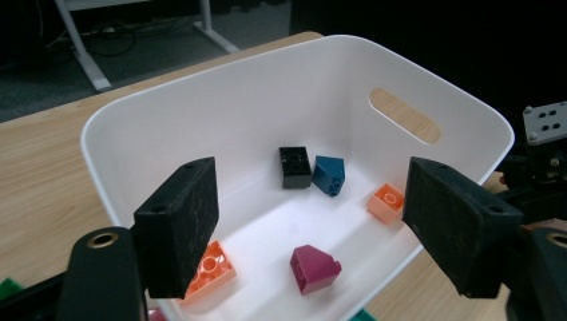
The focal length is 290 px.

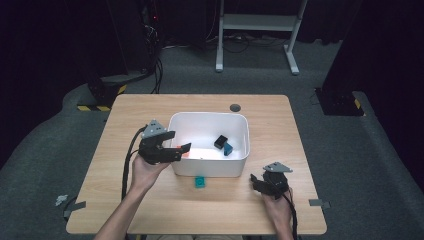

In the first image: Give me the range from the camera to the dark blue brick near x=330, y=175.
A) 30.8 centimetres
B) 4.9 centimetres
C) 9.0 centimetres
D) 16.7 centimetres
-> A)
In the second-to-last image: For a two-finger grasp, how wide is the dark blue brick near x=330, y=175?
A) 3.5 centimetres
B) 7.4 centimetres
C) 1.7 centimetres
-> A)
